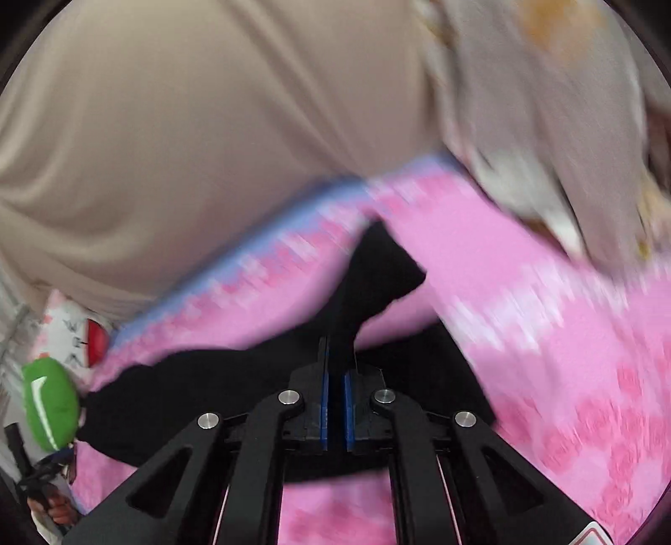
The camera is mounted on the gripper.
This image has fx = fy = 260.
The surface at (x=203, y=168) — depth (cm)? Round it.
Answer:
36 centimeters
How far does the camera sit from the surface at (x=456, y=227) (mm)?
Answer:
289 millimeters
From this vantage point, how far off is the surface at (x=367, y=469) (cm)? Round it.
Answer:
16 centimeters
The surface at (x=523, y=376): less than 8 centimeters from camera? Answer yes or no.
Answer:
no
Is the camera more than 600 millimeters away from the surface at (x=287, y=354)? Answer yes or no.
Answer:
no
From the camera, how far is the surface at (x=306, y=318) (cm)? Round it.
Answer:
31 centimeters
